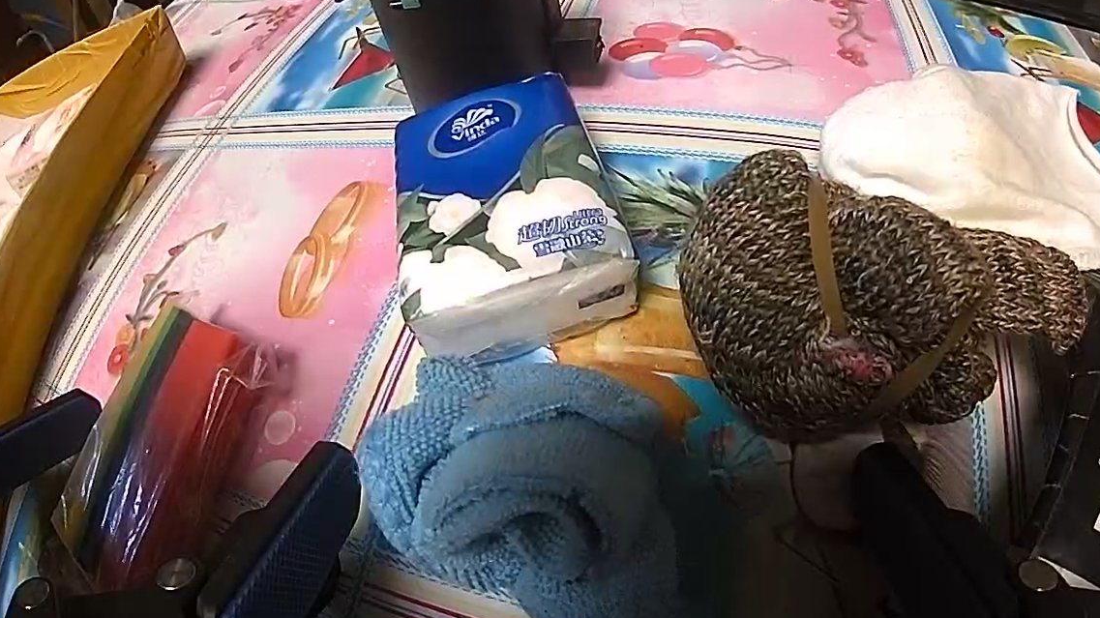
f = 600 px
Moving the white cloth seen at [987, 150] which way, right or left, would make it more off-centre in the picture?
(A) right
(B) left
(A)
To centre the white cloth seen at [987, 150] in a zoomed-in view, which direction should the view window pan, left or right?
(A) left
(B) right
(B)
